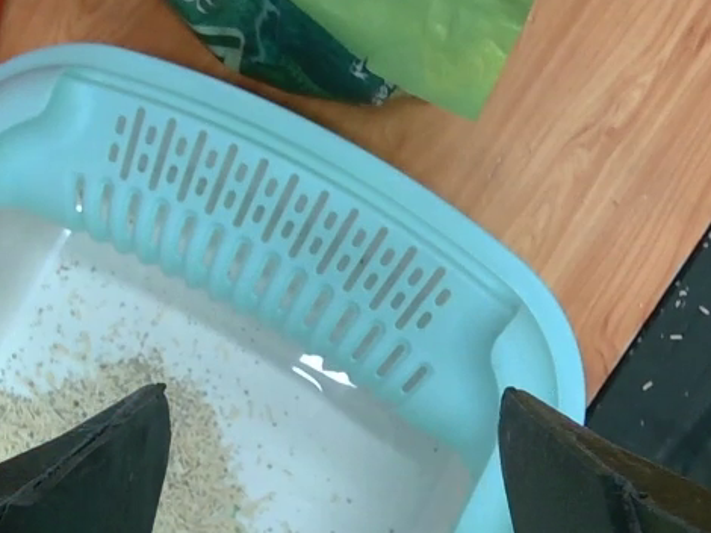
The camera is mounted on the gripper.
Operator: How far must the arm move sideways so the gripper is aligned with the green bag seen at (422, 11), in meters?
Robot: Something like 0.03m to the right.
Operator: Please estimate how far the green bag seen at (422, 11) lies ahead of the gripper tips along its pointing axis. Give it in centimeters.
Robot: 15cm.
